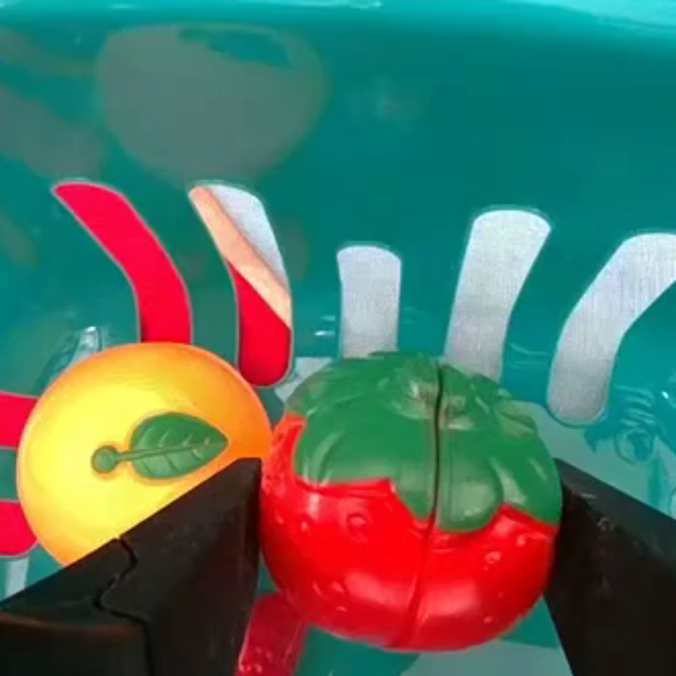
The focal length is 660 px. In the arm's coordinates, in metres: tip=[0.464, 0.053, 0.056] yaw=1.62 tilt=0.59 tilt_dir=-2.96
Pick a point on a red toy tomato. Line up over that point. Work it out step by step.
Red toy tomato: pixel (409, 480)
Where the gripper would land: (402, 490)
Error right in the picture ≈ 0.001 m
Error up in the picture ≈ -0.001 m
Picture right, in the arm's axes = (cos(yaw), sin(yaw)) = (cos(1.62), sin(1.62)) = (-0.049, 0.999)
Picture up, in the arm's axes = (-sin(yaw), cos(yaw)) = (-0.999, -0.049)
Move = error right × picture right + error up × picture up = 0.001 × (-0.049, 0.999) + (-0.001) × (-0.999, -0.049) = (0.001, 0.001) m
Target = tip + move = (0.464, 0.053) + (0.001, 0.001) = (0.465, 0.054) m
Distance to move = √(0.001² + 0.001²) = 0.001 m
Lined up before moving (within 0.02 m)? 0.001 < 0.02, so yes
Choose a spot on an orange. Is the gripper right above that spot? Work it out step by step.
Orange: pixel (146, 417)
Where the gripper would land: (402, 490)
Error right in the picture ≈ -0.047 m
Error up in the picture ≈ 0.013 m
Picture right, in the arm's axes = (cos(yaw), sin(yaw)) = (cos(1.62), sin(1.62)) = (-0.049, 0.999)
Picture up, in the arm's axes = (-sin(yaw), cos(yaw)) = (-0.999, -0.049)
Move = error right × picture right + error up × picture up = -0.047 × (-0.049, 0.999) + 0.013 × (-0.999, -0.049) = (-0.011, -0.048) m
Target = tip + move = (0.464, 0.053) + (-0.011, -0.048) = (0.453, 0.005) m
Distance to move = √((-0.011)² + (-0.048)²) = 0.049 m
Lined up (within 0.02 m)? 0.049 ≥ 0.02, so no
